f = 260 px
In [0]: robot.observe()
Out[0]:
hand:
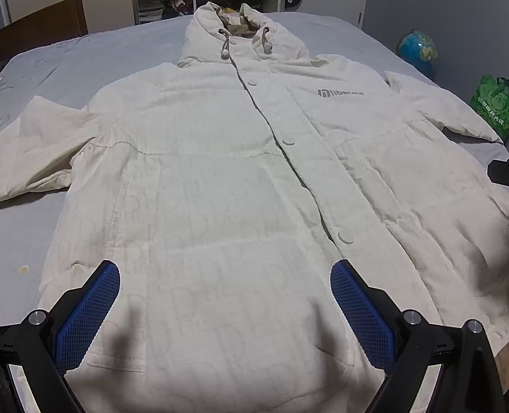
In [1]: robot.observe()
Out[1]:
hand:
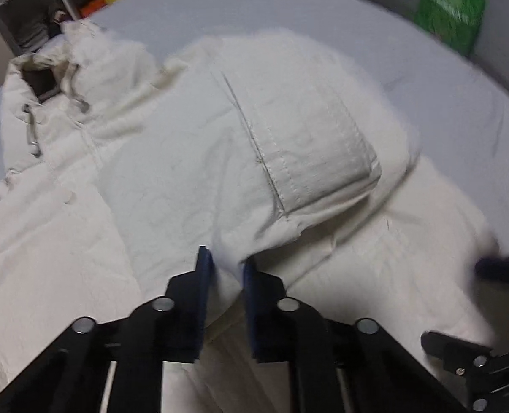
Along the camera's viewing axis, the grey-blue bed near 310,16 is 34.2 cm out.
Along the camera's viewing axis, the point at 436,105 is 24.1 cm out.
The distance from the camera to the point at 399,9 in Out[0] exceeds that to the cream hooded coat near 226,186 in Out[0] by 109.3 cm.
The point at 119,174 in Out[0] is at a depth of 21.4 cm.
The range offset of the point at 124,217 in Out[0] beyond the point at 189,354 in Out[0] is 6.3 cm.
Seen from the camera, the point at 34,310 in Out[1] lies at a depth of 15.8 cm.
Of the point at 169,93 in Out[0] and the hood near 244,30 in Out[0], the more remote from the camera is the hood near 244,30 in Out[0].
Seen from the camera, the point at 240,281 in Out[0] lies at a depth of 16.1 cm.
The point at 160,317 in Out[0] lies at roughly 13.6 cm from the camera.
